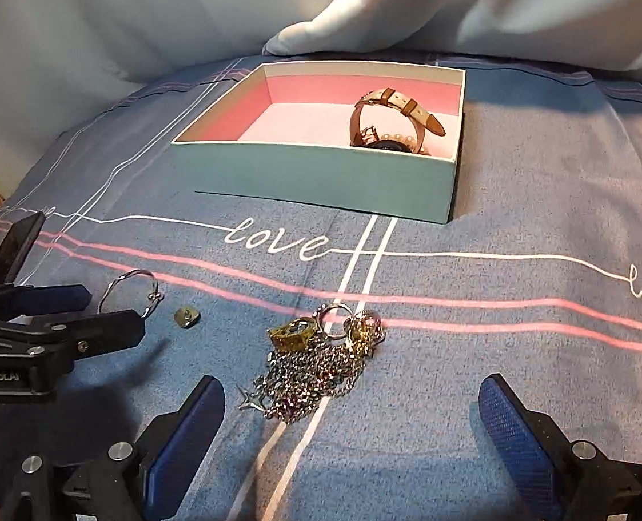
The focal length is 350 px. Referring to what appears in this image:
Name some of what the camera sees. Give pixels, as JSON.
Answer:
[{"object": "watch", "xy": [397, 111]}]

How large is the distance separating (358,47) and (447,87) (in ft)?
0.567

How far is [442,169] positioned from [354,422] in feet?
0.446

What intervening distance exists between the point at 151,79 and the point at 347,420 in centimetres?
73.7

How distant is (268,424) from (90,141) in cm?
57.2

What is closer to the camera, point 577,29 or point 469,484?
point 469,484

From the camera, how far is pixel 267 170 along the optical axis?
0.746 ft

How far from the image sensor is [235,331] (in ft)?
0.597

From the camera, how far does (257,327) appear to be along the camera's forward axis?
183mm

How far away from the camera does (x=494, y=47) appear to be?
0.316 meters

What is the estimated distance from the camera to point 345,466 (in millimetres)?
123

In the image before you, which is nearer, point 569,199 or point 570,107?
point 569,199

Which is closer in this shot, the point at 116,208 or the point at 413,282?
the point at 413,282

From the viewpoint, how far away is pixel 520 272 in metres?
0.166

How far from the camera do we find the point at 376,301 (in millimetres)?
180

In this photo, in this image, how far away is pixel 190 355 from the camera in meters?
0.174

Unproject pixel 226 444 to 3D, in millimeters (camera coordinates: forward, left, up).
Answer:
(136, 43, -80)

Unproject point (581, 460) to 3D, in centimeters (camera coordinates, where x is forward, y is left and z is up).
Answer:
(5.6, -6.1, -4.7)
